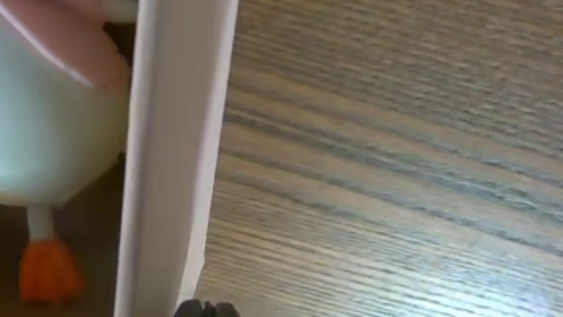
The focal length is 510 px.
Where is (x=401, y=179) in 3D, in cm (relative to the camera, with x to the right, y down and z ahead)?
(3.6, 0.6, 16.4)

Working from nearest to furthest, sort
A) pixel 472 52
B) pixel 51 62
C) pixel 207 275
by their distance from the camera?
1. pixel 51 62
2. pixel 472 52
3. pixel 207 275

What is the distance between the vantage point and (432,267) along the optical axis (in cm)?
17.3

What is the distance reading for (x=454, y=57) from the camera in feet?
0.505

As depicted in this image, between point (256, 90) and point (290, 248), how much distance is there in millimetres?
53

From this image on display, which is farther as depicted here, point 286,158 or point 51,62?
point 286,158

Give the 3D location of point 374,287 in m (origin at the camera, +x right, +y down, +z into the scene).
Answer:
(0.030, 0.042, 0.175)

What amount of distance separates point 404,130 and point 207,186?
63mm

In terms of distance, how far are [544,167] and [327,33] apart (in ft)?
0.251

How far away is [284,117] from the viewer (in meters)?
0.158

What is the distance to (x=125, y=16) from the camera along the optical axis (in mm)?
144

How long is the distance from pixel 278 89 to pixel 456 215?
6.8 cm

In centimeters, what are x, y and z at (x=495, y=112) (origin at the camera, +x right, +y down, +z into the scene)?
(6.2, -1.4, 15.9)

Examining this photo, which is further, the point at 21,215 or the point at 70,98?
the point at 21,215

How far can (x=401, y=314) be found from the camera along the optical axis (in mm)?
178

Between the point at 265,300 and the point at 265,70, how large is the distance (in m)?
0.078

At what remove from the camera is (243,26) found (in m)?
0.150

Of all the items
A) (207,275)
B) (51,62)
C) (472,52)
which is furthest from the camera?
(207,275)

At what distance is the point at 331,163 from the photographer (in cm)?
16.3

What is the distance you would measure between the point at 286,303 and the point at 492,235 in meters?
0.069

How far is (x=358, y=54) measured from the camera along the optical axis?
15.3 cm

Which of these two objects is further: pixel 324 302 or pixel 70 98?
pixel 324 302

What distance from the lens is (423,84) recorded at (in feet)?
0.512
